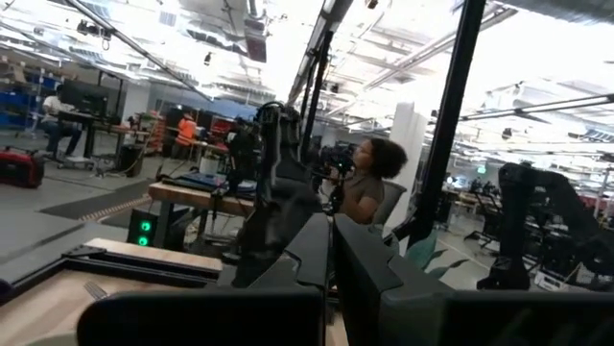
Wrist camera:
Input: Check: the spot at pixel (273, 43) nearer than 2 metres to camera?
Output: nope
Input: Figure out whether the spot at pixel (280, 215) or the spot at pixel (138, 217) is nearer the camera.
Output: the spot at pixel (280, 215)
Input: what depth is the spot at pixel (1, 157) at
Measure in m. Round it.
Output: 3.4 metres
